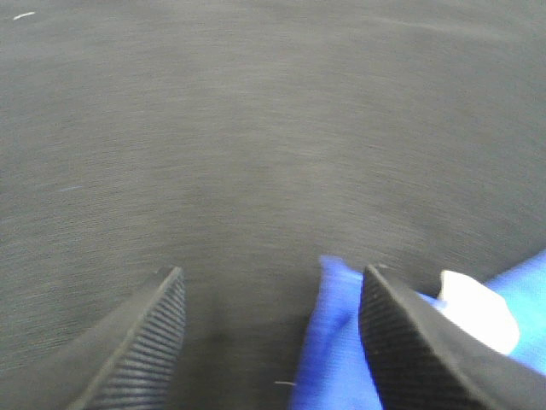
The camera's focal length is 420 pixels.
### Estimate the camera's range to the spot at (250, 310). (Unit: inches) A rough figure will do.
roughly 9 inches

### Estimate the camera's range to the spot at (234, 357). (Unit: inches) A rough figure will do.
roughly 8 inches

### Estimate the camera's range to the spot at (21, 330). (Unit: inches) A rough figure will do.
roughly 8 inches

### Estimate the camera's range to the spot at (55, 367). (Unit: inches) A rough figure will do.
roughly 3 inches

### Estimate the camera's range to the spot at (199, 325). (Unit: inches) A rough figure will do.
roughly 8 inches

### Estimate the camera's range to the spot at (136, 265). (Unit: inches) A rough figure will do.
roughly 9 inches

